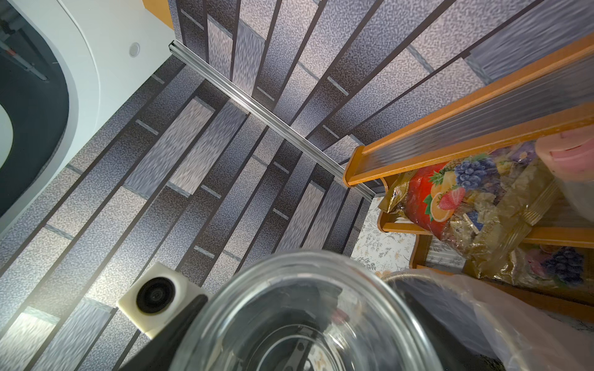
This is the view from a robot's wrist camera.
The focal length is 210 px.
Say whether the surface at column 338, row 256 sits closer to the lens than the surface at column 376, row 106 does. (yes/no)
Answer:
yes
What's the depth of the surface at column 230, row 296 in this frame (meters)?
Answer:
approximately 0.078m
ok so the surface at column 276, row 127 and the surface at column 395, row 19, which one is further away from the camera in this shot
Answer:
the surface at column 276, row 127
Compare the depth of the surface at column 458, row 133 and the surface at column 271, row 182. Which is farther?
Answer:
the surface at column 271, row 182
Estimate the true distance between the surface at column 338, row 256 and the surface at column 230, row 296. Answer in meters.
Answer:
approximately 0.043m
